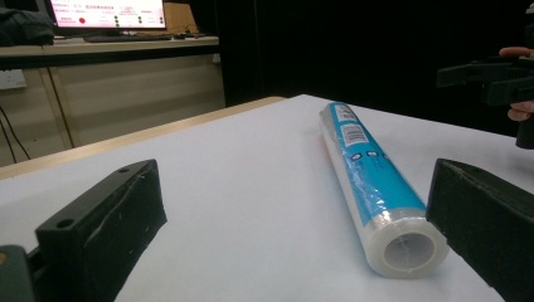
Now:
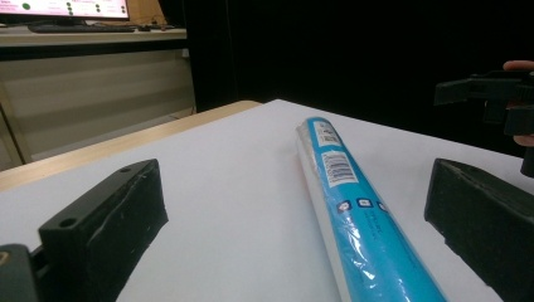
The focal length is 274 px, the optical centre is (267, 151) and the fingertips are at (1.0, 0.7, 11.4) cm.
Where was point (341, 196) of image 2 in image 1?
[355, 151]
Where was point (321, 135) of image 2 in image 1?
[341, 113]
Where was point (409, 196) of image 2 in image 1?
[417, 166]
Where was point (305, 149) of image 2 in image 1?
[327, 125]
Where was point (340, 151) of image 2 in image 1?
[356, 124]
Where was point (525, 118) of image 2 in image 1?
[504, 89]
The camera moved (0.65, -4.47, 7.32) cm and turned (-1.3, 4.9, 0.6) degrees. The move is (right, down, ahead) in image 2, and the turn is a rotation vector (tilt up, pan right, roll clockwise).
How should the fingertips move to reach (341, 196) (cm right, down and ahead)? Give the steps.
Match in image 1: (355, 151)
Lens distortion: small
Corrected for the turn = (355, 151) rotated by (1.3, -4.9, -0.6) degrees = (330, 144)
Disparity in y = 144 - 196 = -52 px
Pixels from centre = 144 - 151 = -7 px
Depth = (focal length × move down - pixels from centre × move ahead) / disparity = (274 × (-4.47) - (-7) × 7.32) / (-52) = (-1224.78 - (-51.24)) / (-52) = -1173.54 / (-52) = 22.6 cm
Right of the camera ≈ 6.2 cm
Down from the camera ≈ 3.8 cm
Offset = (right, down, depth) - fingertips = (6.2, 3.8, 22.6) - (1.0, 0.7, 11.4) = (5.2, 3.1, 11.2) cm
If I closed now, would that point be between the fingertips? no
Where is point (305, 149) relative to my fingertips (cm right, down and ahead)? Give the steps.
Match in image 1: (327, 125)
Lens distortion: small
Corrected for the turn = (327, 125) rotated by (1.3, -4.9, -0.6) degrees = (303, 119)
Disparity in y = 119 - 149 = -30 px
Pixels from centre = 119 - 151 = -32 px
Depth = (focal length × move down - pixels from centre × move ahead) / disparity = (274 × (-4.47) - (-32) × 7.32) / (-30) = (-1224.78 - (-234.24)) / (-30) = -990.54 / (-30) = 33.0 cm
Right of the camera = (x - centre x) × depth / focal length = (305 - 267) × 33.0 / 274 = 4.6 cm
Down from the camera = (y - centre y) × depth / focal length = (149 - 151) × 33.0 / 274 = -0.2 cm
Offset = (right, down, depth) - fingertips = (4.6, -0.2, 33.0) - (1.0, 0.7, 11.4) = (3.6, -0.9, 21.6) cm
If I closed now, would that point be between the fingertips? no
